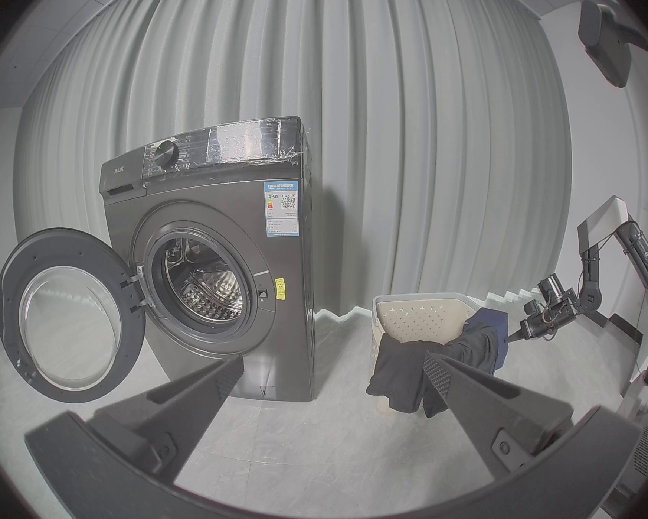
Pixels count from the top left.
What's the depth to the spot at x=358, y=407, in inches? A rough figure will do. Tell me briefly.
The distance between the lens and the spot at x=358, y=407 is 23 in.
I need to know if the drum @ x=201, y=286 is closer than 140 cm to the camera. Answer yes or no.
yes
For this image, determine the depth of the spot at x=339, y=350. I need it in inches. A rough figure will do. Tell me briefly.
From where the picture was taken, the spot at x=339, y=350 is about 34 in away.
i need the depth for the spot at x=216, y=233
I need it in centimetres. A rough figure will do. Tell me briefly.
From the lens, the spot at x=216, y=233 is about 40 cm away.
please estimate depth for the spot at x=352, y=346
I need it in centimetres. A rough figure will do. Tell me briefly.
Looking through the camera, the spot at x=352, y=346 is about 89 cm away.
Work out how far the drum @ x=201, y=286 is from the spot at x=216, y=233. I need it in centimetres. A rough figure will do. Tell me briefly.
Taking depth into account, the drum @ x=201, y=286 and the spot at x=216, y=233 are 46 cm apart.
